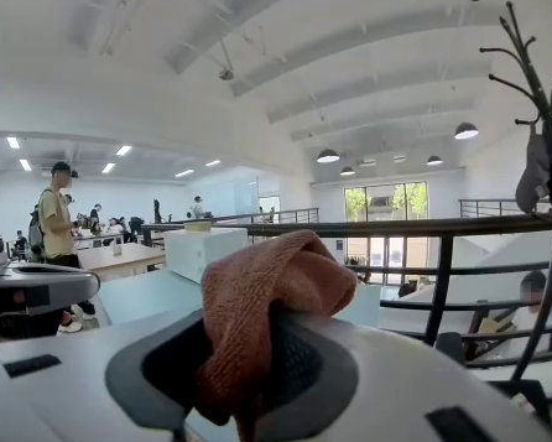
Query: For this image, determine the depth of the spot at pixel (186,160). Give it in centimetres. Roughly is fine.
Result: 534
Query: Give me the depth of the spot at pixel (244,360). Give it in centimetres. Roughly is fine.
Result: 7
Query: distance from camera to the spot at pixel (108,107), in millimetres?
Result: 1642
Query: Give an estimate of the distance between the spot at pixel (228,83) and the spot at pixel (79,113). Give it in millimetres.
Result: 2887
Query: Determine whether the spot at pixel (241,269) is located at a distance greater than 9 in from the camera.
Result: Nope.
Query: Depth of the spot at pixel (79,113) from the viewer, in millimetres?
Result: 1331
